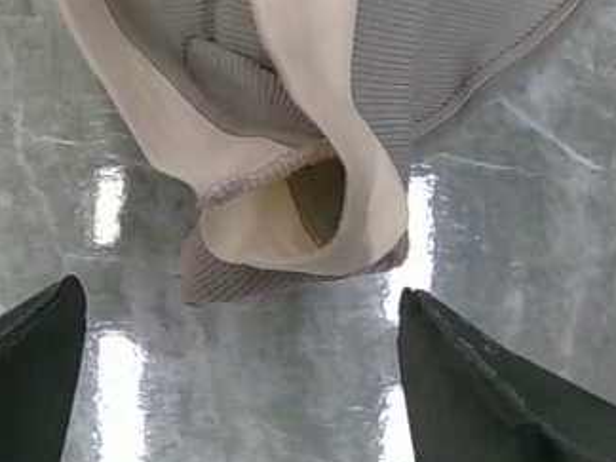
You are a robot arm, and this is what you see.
(1) What side-to-side motion aligns the claw with the folded fabric at pixel (329, 2)?
Solution: It comes to 1.9 cm right.
(2) how far in front of the tool tip is the folded fabric at pixel (329, 2), along the approach
Solution: Around 6.2 cm to go.
